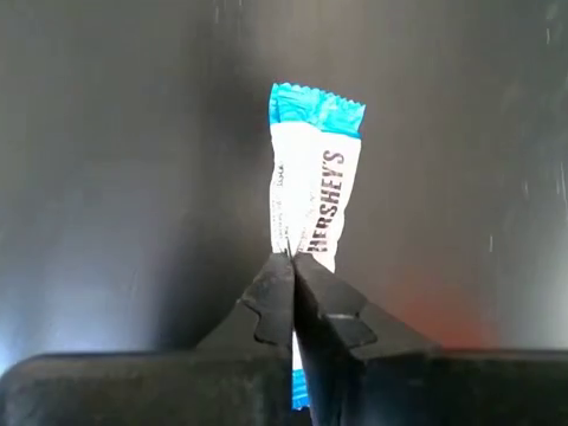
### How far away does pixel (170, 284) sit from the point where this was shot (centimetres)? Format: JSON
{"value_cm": 21.4}

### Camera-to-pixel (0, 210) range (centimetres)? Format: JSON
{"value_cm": 18.3}

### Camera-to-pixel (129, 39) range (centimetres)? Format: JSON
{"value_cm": 16.4}

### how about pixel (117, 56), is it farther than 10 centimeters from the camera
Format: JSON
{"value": true}

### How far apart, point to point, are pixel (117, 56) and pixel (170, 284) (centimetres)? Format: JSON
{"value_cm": 12.2}

